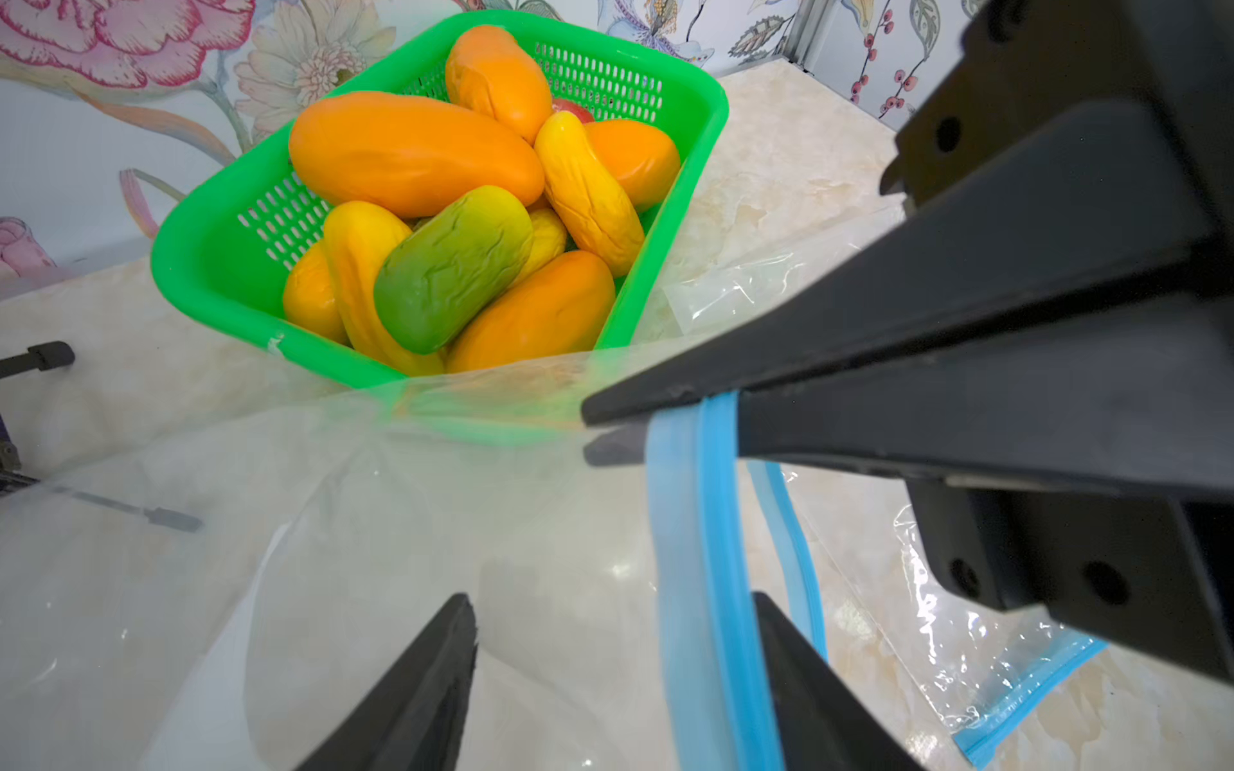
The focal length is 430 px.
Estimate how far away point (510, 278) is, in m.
0.264
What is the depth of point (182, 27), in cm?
30.3
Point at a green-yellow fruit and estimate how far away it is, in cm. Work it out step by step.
Position in the image: (460, 258)
Opposite edges: (386, 329), (519, 202)
Size in the image = sqrt((519 - 386)**2 + (329 - 202)**2) = 184 px
Actual size ~ 10.8 cm
Depth = focal length * actual size / size in the image = 430 * 10.8 / 184 = 25.2 cm
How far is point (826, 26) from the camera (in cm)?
65.2
